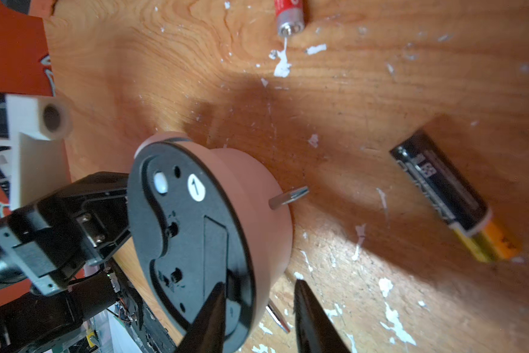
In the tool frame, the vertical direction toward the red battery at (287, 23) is up.
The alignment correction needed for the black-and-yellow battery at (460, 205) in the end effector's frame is 70 mm to the right and 47 mm up.
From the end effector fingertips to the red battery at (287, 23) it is 121 mm.
